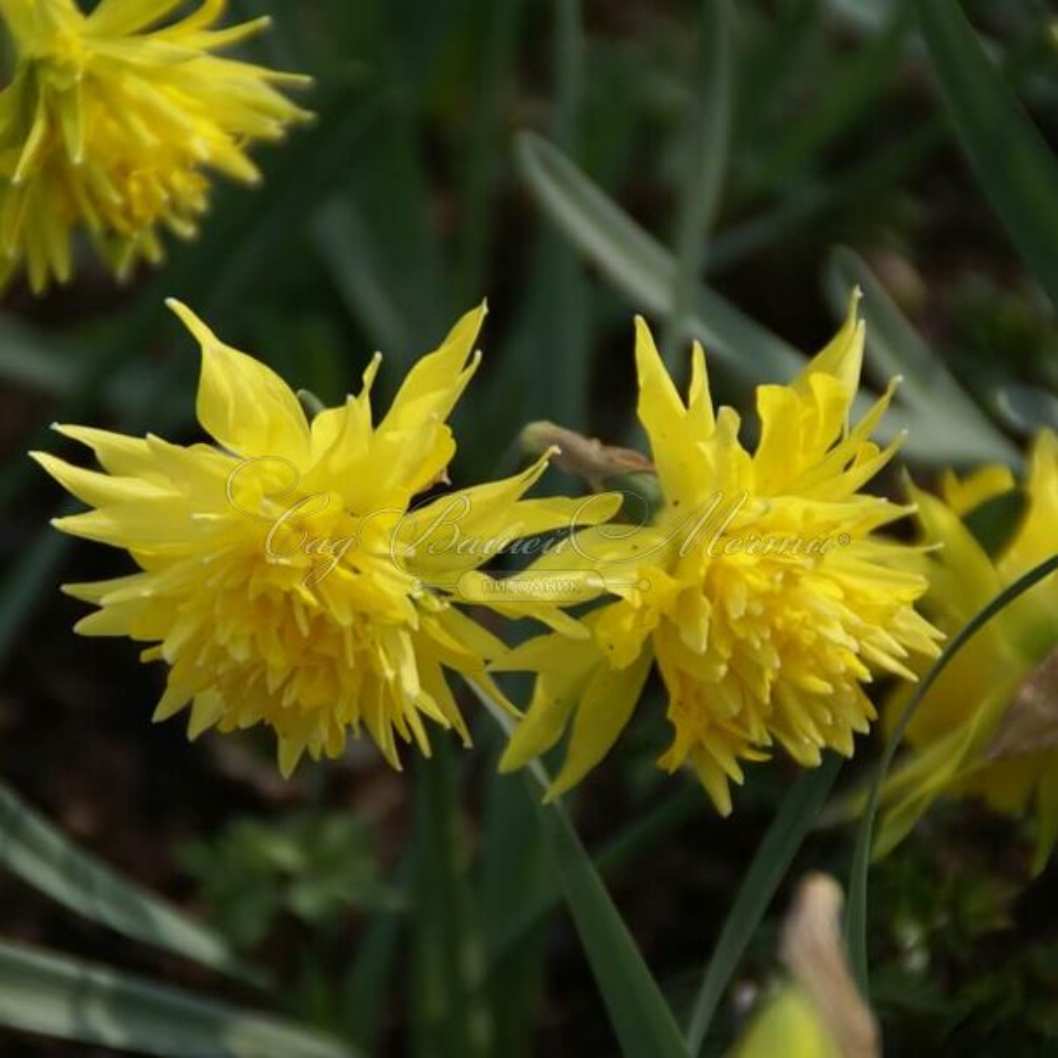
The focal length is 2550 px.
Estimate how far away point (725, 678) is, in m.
0.232
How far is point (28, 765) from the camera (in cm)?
36.4
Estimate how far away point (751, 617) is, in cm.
23.0
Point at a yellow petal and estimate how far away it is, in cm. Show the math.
Position in the image: (245, 400)
Edge pixels: (166, 302), (301, 467)
Size in the image = sqrt((301 - 166)^2 + (467 - 302)^2) = 213 px
True size: about 1.9 cm
Depth = focal length * true size / size in the image = 2550 * 1.9 / 213 = 22.7 cm
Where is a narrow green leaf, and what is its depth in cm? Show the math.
Position in the image: (646, 266)
Edge pixels: (517, 154), (790, 377)
Size in the image = sqrt((790 - 517)^2 + (377 - 154)^2) = 353 px
True size: about 4.4 cm
Depth = focal length * true size / size in the image = 2550 * 4.4 / 353 = 31.8 cm
